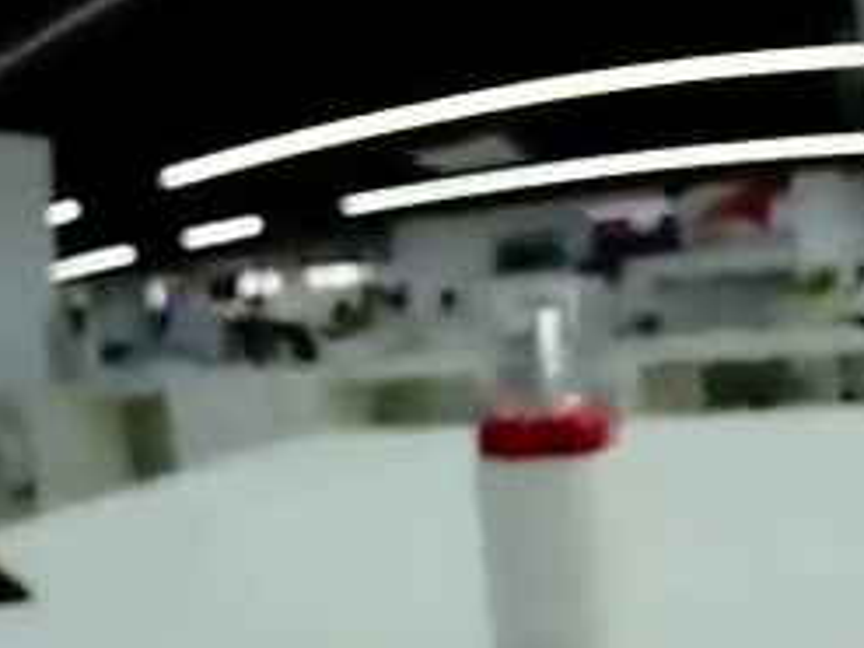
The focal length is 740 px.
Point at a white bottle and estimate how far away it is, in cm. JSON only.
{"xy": [547, 432], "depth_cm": 19.5}
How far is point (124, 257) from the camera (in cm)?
497.2
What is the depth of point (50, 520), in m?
0.668
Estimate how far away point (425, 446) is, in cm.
96.8
